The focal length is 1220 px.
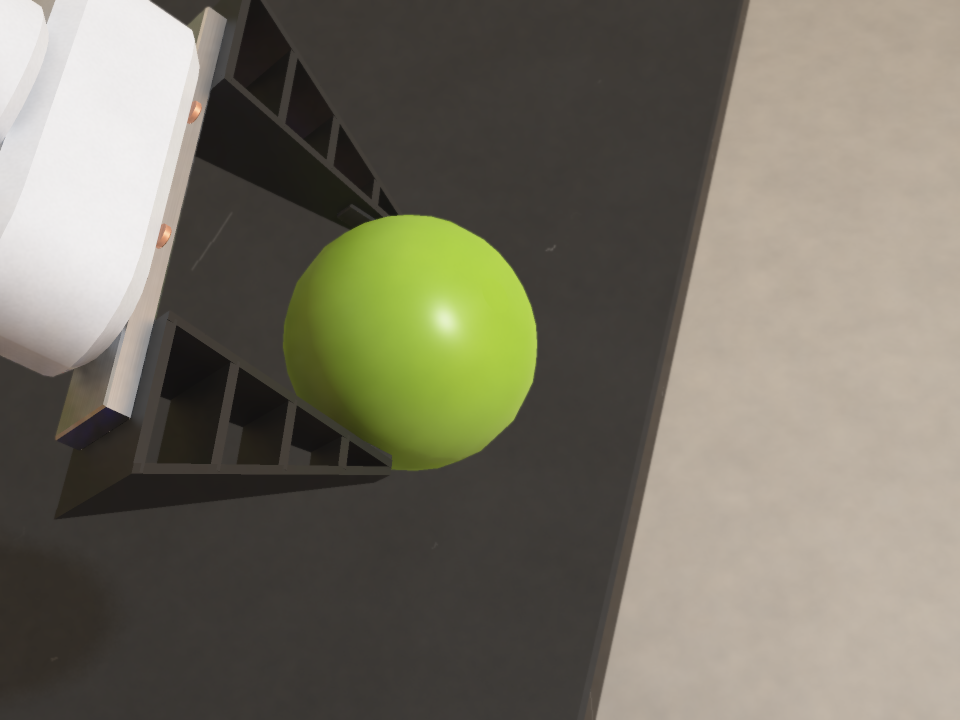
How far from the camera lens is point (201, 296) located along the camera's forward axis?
1.941ft

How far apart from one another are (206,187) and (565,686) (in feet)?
1.194

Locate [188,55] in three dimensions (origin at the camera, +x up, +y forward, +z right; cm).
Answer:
(6.4, 25.5, -6.1)

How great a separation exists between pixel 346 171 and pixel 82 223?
100 mm

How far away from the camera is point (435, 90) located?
706mm

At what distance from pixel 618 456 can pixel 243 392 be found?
262 mm

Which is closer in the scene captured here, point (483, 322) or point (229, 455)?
point (483, 322)

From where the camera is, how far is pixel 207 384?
245 mm

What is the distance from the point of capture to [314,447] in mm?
269

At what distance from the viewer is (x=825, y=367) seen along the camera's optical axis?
1.412 meters

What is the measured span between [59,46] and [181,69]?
0.088 feet

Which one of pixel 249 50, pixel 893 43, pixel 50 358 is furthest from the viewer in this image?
pixel 893 43

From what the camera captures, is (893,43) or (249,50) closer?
(249,50)

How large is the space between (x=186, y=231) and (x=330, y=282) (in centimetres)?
38.3

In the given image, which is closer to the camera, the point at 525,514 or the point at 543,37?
the point at 525,514

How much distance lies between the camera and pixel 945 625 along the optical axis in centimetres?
115.1

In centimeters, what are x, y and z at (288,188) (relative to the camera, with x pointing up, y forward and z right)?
(4.2, 29.7, -4.7)

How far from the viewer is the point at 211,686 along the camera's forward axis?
1.417 feet

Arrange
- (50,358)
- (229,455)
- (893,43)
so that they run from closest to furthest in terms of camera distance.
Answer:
(50,358) → (229,455) → (893,43)

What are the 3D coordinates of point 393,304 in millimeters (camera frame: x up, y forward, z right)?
(12, 264, -19)

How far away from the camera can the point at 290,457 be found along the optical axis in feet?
1.667

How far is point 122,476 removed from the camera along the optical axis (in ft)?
0.703
